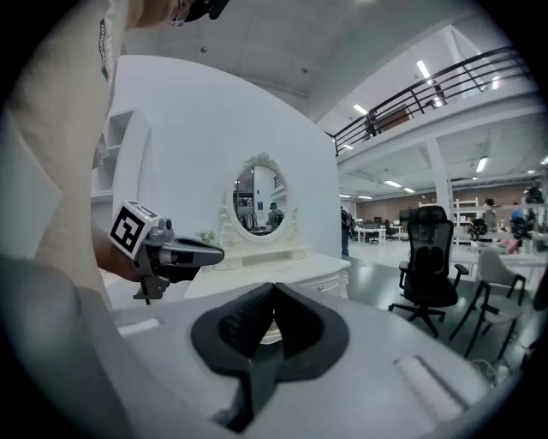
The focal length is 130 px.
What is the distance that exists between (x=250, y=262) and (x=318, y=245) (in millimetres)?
700

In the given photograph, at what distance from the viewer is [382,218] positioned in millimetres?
4959

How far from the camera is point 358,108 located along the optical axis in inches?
143.17

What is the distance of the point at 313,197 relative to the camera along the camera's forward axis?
4.084ft

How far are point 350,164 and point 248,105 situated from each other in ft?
10.25

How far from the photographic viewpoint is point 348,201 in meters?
5.46

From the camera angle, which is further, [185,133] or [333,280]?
[185,133]

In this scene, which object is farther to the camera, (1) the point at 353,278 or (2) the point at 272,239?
(1) the point at 353,278

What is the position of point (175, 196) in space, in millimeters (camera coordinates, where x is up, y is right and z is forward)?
(152, -733, 813)

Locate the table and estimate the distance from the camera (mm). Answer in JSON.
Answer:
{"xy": [290, 271], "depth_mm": 763}

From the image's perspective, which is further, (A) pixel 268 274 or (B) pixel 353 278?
(B) pixel 353 278

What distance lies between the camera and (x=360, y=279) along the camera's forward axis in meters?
2.00

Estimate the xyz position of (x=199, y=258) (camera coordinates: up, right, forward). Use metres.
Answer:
(-0.070, -0.128, 0.194)

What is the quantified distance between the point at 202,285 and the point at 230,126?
3.978 ft

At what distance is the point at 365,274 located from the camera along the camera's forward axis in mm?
2146

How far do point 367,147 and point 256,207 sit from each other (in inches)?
121.92

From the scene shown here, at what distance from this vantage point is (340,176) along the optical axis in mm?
3986

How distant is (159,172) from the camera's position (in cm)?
76.6
